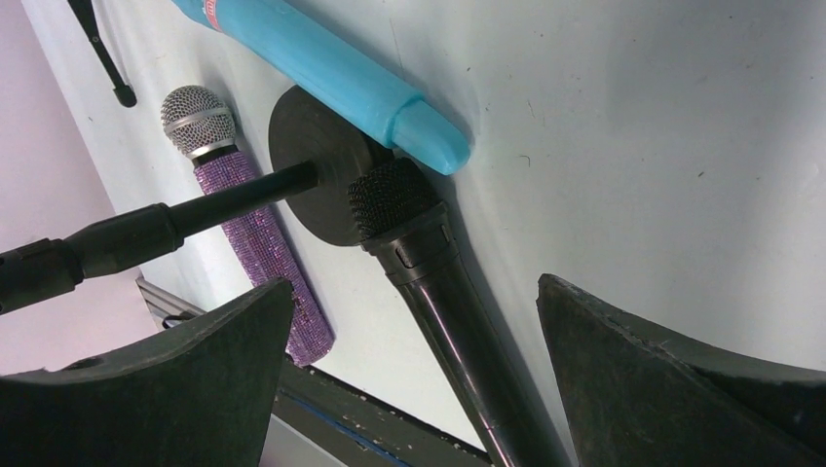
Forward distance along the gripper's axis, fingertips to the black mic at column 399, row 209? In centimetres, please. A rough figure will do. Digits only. 6
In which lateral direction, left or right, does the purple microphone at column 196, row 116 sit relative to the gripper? left
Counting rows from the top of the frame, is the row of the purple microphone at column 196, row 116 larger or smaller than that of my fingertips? smaller
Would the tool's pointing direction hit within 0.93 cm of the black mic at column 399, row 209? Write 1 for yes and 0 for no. 0
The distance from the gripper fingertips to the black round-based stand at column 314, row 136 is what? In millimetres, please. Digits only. 142
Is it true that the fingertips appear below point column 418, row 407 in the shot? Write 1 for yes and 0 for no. 0
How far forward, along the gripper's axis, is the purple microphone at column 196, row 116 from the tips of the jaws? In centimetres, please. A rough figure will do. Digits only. 18
